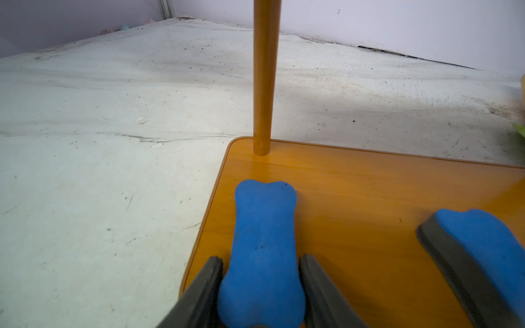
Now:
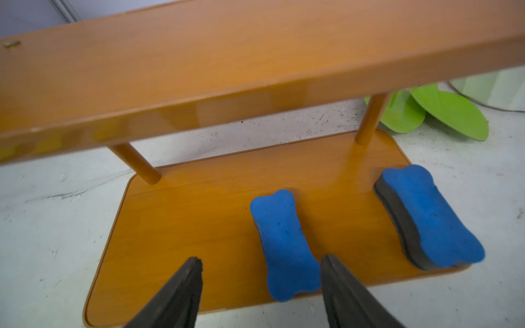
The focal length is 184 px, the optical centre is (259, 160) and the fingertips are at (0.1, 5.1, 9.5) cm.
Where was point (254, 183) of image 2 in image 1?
[401, 191]
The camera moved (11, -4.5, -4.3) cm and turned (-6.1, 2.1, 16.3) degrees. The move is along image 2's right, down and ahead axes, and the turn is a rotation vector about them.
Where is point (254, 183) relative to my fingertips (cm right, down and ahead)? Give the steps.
In image 1: (401, 191)
Lens distortion: small
With the camera's turn undone = (401, 191) rotated by (6.1, -2.1, -16.3) degrees = (391, 132)
Parallax in x = 391 - 254 = 137 px
Pixels from centre = 391 - 259 = 132 px
Depth = (focal length * move right - pixels from centre * move ahead) / parallax = (184 * 11 - 132 * (-4.3)) / 137 = (2024 - (-567.6)) / 137 = 2591.6 / 137 = 18.9 cm
Right of the camera ≈ -0.5 cm
Down from the camera ≈ 2.2 cm
From the fingertips = (right, down, depth) - fingertips = (-0.5, 2.2, 18.9) - (0.1, 5.1, 9.5) = (-0.6, -2.9, 9.4) cm
Between the fingers? no
